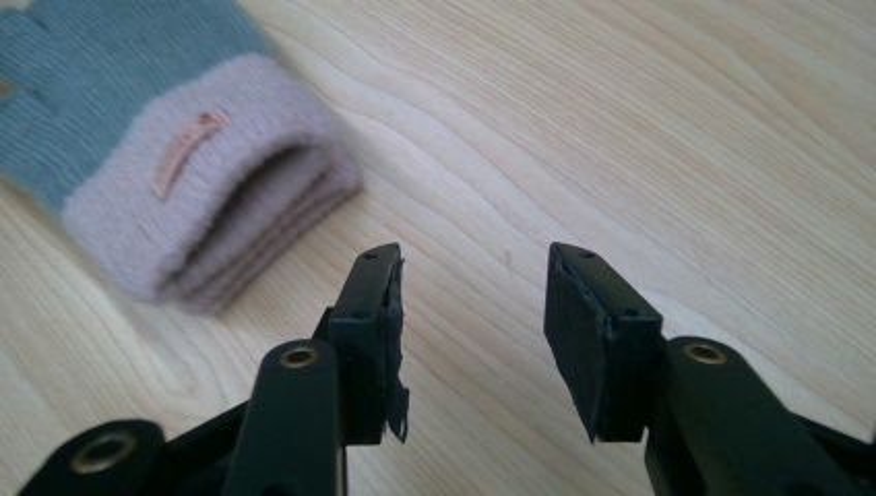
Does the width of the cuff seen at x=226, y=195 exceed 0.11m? No.
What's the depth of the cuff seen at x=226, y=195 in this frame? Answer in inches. Roughly 5.1in.
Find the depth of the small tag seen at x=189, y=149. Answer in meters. Roughly 0.132m.
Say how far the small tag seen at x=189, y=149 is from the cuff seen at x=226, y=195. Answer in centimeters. Roughly 1.9cm.
